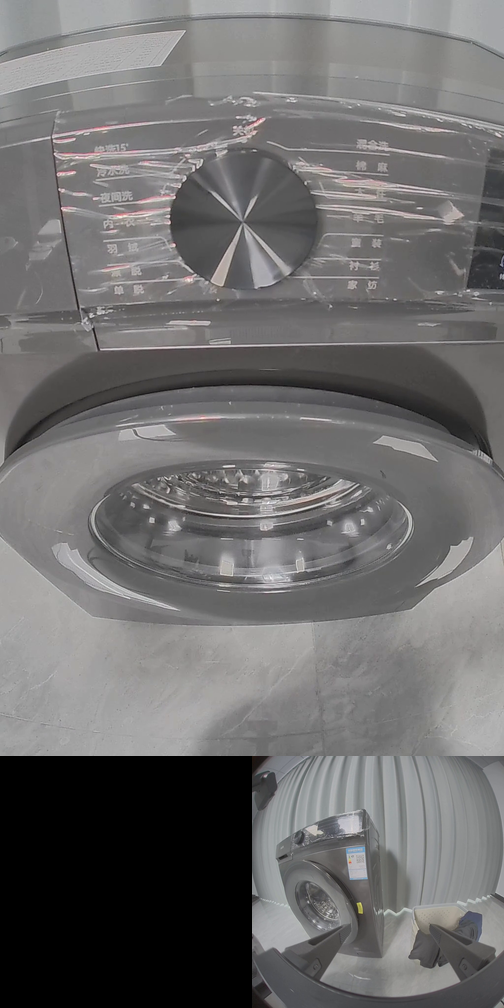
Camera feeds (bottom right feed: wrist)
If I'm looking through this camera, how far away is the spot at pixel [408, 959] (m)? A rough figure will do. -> 0.45 metres
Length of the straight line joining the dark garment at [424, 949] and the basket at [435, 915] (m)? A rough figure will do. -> 0.31 metres
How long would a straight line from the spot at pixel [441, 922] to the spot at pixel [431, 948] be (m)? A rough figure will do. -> 0.37 metres
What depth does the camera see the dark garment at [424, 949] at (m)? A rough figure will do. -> 0.29 metres
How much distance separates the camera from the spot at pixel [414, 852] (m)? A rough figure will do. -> 0.76 metres
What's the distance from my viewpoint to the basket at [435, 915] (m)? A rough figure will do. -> 0.51 metres
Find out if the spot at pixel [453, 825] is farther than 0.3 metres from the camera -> yes
